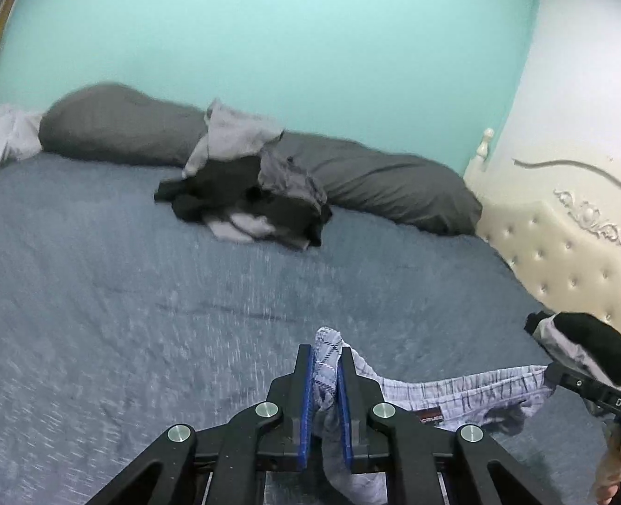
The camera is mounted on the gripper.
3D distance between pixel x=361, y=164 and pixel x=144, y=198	28.6 inches
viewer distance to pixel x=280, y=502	7.4 inches
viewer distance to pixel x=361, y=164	39.3 inches
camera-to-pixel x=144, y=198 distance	24.0 inches
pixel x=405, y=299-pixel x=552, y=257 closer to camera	Pixel x=405, y=299
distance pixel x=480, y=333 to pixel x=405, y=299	8.1 inches
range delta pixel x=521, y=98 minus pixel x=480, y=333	20.2 inches
